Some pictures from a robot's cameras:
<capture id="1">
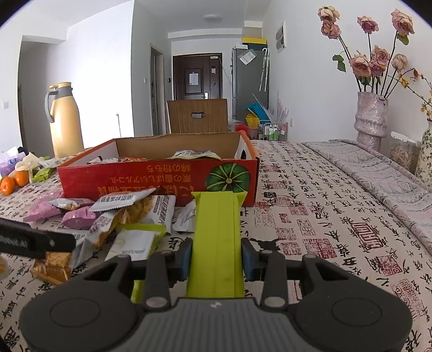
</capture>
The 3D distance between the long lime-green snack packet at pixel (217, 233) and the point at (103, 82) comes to 322.3 centimeters.
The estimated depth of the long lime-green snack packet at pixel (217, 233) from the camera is 13.7 centimeters.
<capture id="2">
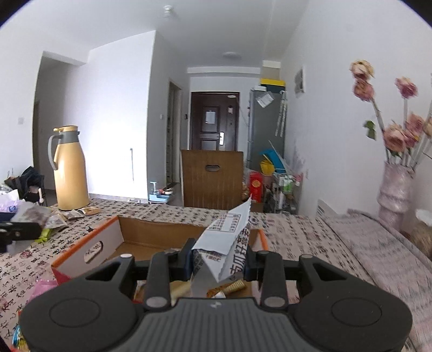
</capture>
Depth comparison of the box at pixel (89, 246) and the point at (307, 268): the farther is the box at pixel (89, 246).
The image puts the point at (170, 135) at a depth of 375.7 centimeters.
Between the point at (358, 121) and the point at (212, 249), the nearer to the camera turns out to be the point at (212, 249).
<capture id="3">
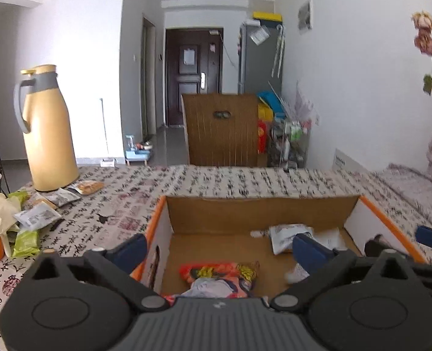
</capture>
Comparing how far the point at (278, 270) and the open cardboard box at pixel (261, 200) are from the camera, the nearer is the point at (278, 270).
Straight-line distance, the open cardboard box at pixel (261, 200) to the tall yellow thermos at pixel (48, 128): 49.9 centimeters.
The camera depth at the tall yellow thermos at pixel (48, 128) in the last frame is 42.6 centimeters.
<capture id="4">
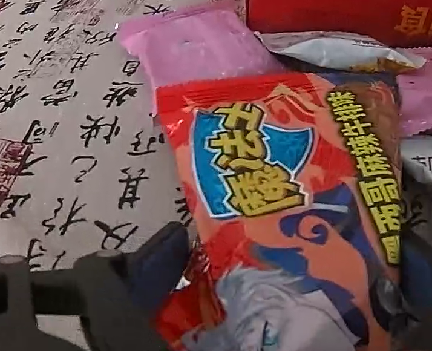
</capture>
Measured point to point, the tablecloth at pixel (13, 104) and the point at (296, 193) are 17.6 centimeters apart.
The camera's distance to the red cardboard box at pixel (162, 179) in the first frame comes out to 26.3 centimeters.
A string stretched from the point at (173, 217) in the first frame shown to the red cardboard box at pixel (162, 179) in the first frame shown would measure 5.3 centimeters.
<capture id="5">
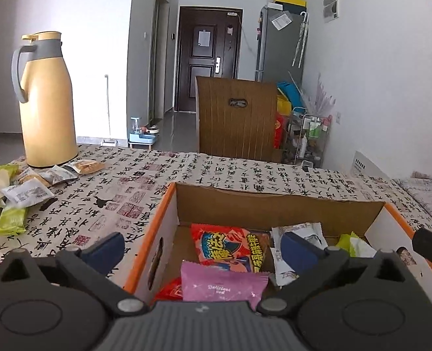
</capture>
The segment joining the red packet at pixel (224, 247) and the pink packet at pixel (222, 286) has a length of 9.3 centimeters.
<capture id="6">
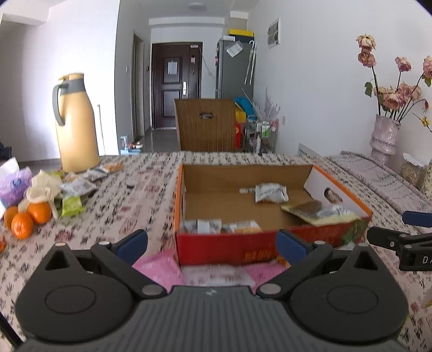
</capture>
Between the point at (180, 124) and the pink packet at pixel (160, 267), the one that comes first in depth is the pink packet at pixel (160, 267).
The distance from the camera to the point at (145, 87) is 378.6 centimeters.
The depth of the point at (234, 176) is 45.6 centimeters.
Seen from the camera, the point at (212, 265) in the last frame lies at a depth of 25.4 centimeters.
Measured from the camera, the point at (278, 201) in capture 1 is 29.6 centimeters away.
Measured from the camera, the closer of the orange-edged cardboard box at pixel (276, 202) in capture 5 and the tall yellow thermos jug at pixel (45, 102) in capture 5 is the orange-edged cardboard box.
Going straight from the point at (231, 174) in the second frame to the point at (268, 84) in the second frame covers 239.7 centimeters.
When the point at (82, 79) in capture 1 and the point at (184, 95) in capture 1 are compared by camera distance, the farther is the point at (184, 95) in capture 1.
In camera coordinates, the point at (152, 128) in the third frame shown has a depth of 374.4 centimeters.
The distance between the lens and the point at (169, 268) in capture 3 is 28.3 centimeters.
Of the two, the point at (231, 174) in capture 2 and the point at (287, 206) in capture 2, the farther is the point at (287, 206) in capture 2.
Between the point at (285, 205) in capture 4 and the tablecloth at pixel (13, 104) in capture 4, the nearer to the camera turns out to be the point at (285, 205) in capture 4.
